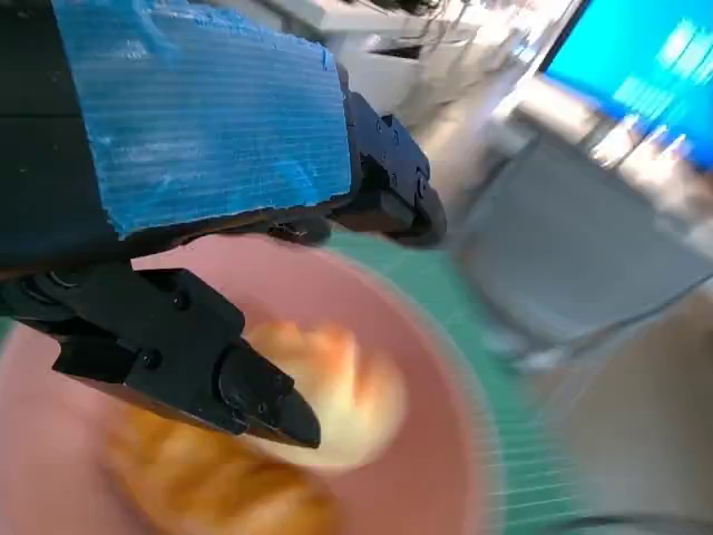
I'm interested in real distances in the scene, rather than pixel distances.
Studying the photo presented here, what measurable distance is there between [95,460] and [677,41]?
1231mm

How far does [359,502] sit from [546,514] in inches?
6.74

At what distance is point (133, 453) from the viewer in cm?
17.6

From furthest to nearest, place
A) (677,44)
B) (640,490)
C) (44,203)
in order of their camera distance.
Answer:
(640,490) → (677,44) → (44,203)

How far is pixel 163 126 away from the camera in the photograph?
0.055m

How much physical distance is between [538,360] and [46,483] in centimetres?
155.3

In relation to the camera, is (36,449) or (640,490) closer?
(36,449)

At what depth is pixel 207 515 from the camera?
16.9cm

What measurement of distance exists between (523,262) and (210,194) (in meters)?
1.026

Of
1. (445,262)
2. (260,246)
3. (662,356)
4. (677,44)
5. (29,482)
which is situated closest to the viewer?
(29,482)

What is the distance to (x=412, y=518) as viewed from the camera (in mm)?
196

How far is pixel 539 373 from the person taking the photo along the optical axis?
157.0cm

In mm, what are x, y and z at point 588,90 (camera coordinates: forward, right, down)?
(1012, 547, -420)

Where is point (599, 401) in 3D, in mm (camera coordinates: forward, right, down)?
(1616, 913, 491)

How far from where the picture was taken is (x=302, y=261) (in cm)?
26.0

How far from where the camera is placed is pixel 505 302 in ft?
3.456

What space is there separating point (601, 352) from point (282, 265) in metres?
1.012

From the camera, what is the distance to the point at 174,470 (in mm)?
174

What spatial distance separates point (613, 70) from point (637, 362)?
149.7cm

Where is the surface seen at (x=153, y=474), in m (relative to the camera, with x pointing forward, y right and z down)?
(0.172, -0.080, 0.081)

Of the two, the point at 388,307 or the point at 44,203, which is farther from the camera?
the point at 388,307

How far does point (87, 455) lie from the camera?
165 millimetres

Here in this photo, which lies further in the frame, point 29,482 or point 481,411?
point 481,411
